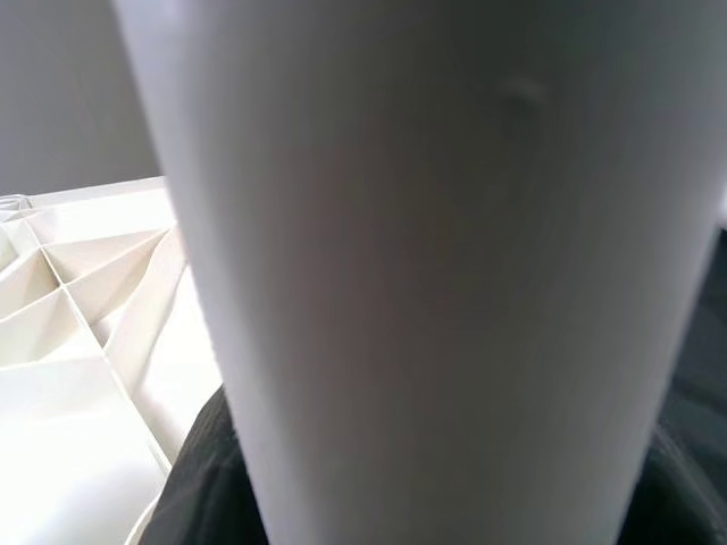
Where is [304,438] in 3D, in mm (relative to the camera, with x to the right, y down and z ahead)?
(-8, 22, 59)

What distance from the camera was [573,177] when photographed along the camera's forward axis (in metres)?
0.045

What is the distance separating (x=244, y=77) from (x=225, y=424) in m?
0.045

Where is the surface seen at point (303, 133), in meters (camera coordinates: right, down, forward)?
(-0.006, -0.013, 0.046)

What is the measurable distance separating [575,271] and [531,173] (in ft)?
0.040

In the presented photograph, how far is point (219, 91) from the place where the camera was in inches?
1.90

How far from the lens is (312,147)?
0.151 ft

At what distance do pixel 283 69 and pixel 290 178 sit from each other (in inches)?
0.41

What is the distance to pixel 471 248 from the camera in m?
0.047

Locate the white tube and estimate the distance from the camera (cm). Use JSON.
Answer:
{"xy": [443, 285], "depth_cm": 4.8}

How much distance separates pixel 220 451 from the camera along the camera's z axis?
0.060 meters

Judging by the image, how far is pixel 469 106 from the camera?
0.043 meters

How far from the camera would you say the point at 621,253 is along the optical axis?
0.049 metres

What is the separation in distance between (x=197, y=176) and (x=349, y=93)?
23 mm

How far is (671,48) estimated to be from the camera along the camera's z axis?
0.137 feet
